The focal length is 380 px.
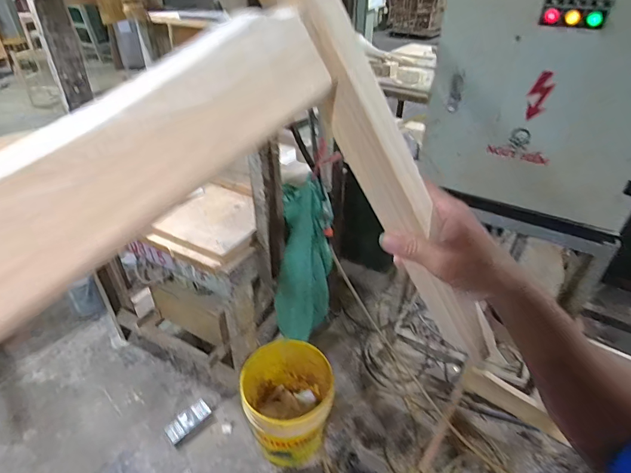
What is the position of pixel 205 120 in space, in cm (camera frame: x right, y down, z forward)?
(-7.3, -7.8, 25.4)

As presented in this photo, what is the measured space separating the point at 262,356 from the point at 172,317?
530 millimetres

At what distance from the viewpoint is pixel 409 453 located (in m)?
1.486

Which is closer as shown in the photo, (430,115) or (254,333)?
(430,115)

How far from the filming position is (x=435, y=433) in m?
1.533

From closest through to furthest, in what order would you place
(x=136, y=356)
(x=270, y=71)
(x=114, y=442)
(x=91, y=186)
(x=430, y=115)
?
(x=91, y=186) < (x=270, y=71) < (x=430, y=115) < (x=114, y=442) < (x=136, y=356)

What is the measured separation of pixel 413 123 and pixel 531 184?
104.1 cm

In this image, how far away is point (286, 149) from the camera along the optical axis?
1568mm

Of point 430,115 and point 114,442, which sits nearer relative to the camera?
point 430,115

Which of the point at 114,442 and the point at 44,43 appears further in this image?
the point at 114,442

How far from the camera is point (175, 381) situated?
68.55 inches

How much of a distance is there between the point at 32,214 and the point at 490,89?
1.121 metres

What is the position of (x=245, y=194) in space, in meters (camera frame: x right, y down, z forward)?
(-0.247, -0.146, 1.333)

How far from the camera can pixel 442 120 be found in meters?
1.144

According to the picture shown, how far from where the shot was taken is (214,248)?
1.113 m

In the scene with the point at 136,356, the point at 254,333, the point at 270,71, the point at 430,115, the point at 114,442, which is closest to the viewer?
the point at 270,71

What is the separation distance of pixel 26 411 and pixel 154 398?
1.689ft

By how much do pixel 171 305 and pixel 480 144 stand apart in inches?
55.93

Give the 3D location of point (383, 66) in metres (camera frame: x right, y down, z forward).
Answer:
(0.471, -1.181, 2.634)

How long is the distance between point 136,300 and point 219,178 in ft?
3.011

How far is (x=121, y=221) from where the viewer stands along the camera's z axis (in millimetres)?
226

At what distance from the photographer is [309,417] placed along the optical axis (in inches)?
54.80

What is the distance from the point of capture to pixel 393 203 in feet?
1.258
